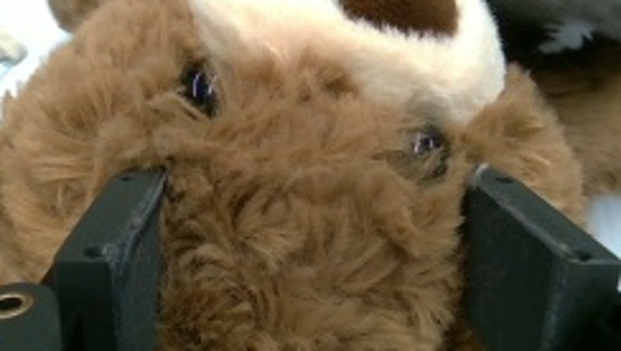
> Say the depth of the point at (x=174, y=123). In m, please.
Around 0.09 meters.
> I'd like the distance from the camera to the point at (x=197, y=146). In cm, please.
Around 8 centimeters.
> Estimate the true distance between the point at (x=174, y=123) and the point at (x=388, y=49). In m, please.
Around 0.04 meters.
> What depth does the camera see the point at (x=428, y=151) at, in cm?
Around 9 centimeters.
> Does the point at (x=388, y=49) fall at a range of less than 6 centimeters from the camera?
No.
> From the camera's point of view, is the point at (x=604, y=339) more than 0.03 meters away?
Yes.
